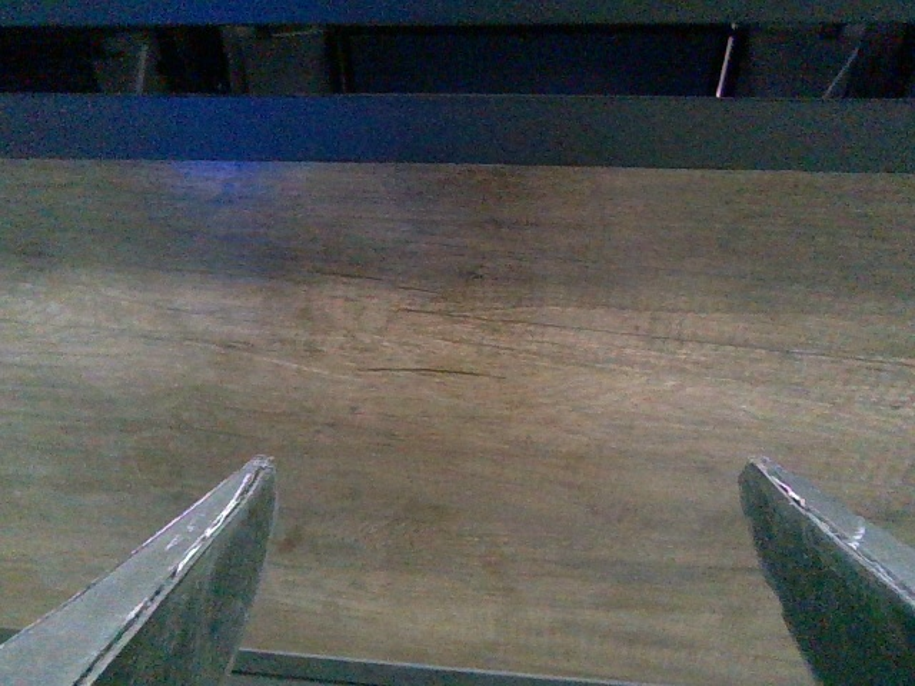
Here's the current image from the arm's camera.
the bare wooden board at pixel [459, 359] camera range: 330 millimeters
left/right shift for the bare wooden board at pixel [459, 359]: 8 millimeters left
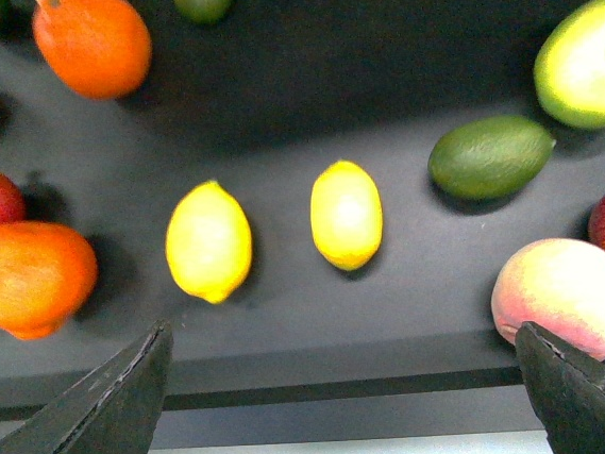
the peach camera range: 206 millimeters
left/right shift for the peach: 120 millimeters right
